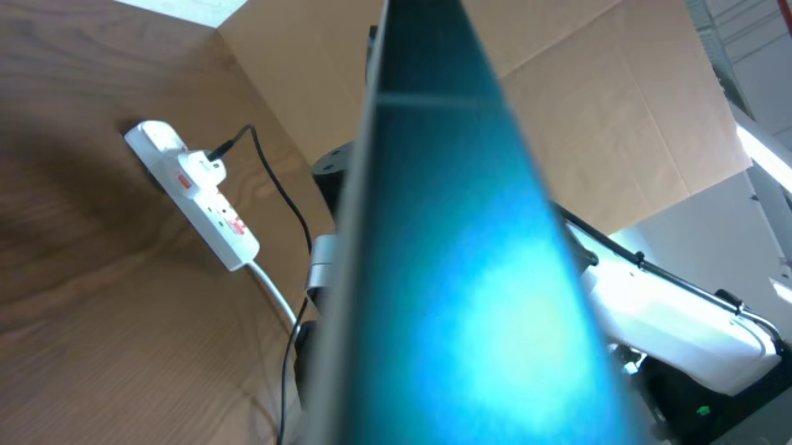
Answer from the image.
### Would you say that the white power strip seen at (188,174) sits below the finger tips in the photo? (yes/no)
No.

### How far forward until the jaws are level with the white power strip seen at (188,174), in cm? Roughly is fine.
37 cm along the approach axis.

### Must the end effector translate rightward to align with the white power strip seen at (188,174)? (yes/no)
no

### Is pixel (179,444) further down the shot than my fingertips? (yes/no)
Yes.

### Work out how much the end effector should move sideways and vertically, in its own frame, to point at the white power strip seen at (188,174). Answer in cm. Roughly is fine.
It's 24 cm left and 8 cm down.

